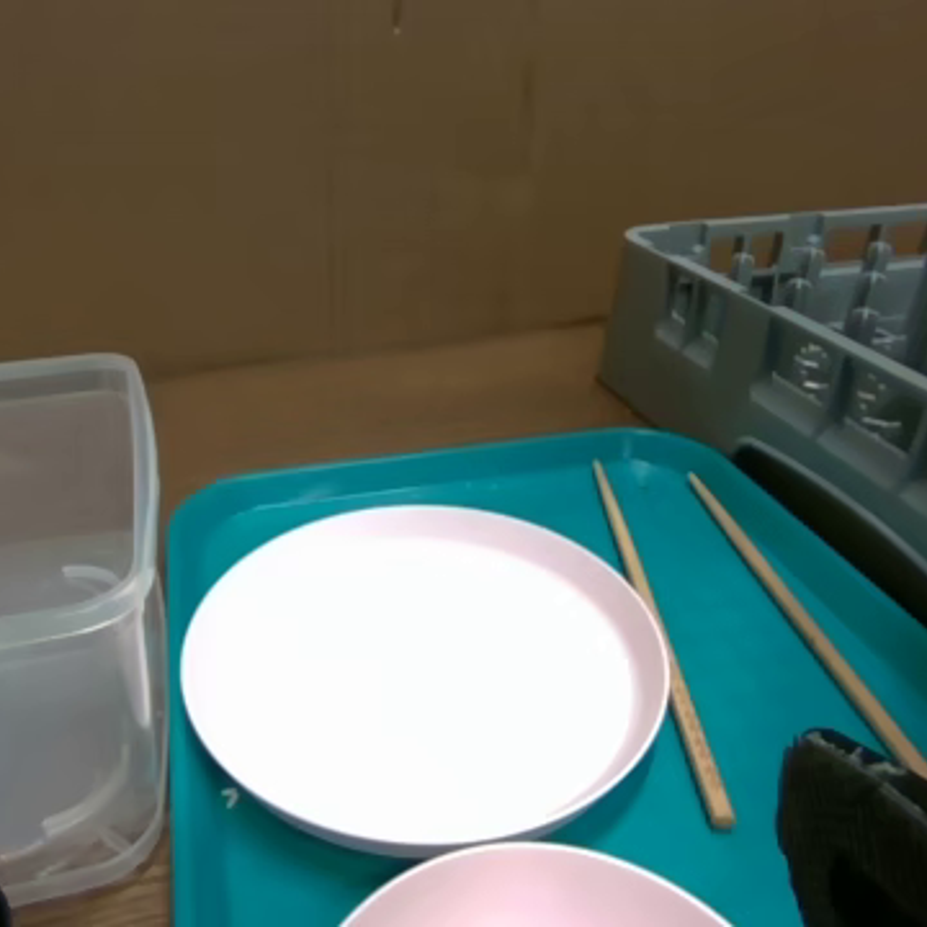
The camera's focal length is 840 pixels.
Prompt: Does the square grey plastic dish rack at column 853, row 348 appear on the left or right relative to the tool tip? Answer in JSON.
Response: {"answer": "right"}

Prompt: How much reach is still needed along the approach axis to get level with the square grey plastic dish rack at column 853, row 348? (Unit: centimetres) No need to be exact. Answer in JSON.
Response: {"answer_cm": 29}

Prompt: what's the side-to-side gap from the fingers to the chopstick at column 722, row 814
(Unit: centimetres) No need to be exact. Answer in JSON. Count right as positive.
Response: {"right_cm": 11}

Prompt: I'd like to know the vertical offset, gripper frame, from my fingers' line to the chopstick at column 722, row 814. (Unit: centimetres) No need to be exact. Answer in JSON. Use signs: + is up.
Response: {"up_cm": -15}

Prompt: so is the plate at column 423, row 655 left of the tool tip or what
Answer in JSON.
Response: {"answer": false}

